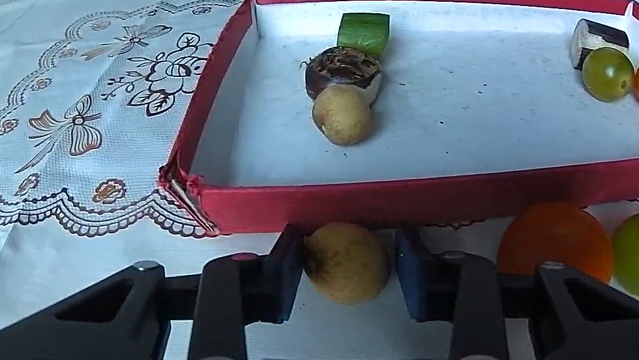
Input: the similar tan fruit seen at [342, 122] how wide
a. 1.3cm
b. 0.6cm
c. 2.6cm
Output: c
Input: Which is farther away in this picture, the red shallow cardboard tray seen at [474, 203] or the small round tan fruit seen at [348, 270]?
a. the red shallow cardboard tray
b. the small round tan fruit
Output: a
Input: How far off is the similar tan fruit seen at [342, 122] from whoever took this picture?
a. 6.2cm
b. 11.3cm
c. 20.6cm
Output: c
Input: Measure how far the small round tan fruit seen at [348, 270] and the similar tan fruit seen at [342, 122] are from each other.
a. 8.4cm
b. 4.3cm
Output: a
